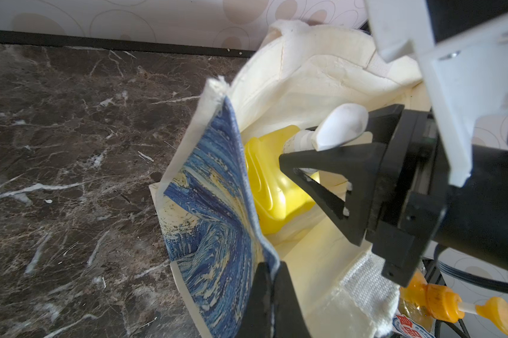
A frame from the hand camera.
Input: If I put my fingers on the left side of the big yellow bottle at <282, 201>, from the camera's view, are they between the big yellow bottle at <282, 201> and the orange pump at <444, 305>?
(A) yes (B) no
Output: (B)
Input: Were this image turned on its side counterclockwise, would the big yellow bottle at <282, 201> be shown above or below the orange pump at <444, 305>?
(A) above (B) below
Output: (B)
